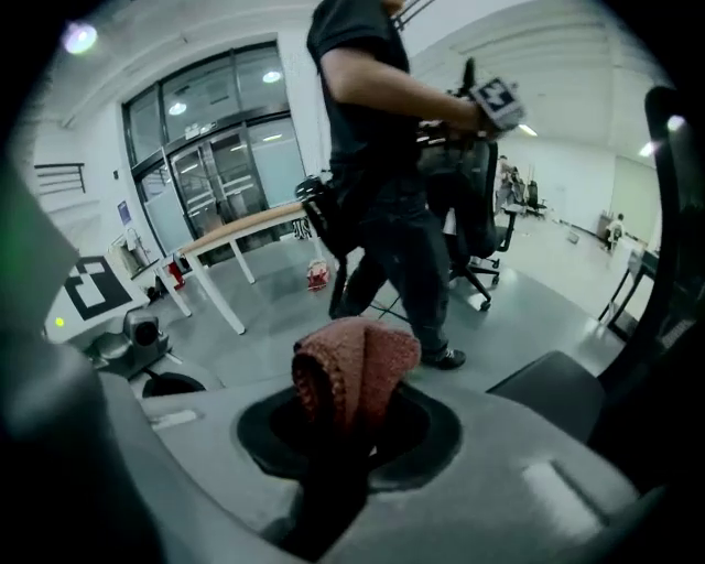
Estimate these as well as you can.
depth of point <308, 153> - 247 centimetres.
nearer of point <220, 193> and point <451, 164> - Point <451, 164>.
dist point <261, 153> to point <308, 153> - 89 centimetres.
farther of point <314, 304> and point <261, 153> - Point <261, 153>.
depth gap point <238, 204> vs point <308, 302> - 126 centimetres.
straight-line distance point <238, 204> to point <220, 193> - 42 centimetres.
